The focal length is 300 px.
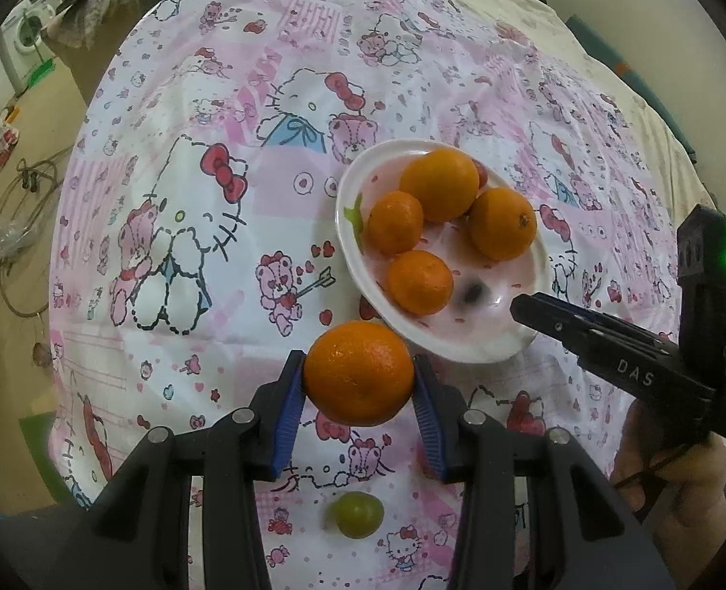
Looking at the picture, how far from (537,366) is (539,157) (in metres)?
0.27

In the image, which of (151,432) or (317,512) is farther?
(317,512)

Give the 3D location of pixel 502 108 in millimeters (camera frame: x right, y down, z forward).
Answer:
(197, -259, 320)

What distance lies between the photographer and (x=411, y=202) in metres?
0.19

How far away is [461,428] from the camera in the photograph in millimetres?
75

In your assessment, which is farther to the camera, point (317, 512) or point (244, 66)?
point (244, 66)

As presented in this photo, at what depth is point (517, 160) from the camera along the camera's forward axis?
28.9 centimetres

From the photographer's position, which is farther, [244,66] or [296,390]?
[244,66]

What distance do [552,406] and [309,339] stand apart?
217 millimetres

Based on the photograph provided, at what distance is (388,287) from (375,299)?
0.02 metres

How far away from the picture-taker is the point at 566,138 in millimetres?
331

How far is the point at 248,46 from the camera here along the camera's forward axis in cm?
22.0

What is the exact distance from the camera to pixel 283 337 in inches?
6.84

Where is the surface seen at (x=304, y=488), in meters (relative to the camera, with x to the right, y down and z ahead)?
(-0.034, 0.116, 0.146)

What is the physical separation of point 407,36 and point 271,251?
0.37 m

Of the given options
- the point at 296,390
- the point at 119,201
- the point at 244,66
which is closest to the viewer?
the point at 296,390

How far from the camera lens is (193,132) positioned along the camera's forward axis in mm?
165

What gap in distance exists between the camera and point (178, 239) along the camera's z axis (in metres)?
0.15

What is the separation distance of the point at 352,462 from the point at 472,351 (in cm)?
10.5

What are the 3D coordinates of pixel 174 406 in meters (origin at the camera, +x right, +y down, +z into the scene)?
(-0.103, 0.063, 0.131)

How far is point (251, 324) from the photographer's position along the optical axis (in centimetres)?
16.4

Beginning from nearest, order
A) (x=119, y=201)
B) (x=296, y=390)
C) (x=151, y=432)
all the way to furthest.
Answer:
1. (x=151, y=432)
2. (x=296, y=390)
3. (x=119, y=201)

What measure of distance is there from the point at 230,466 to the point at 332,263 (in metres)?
0.15
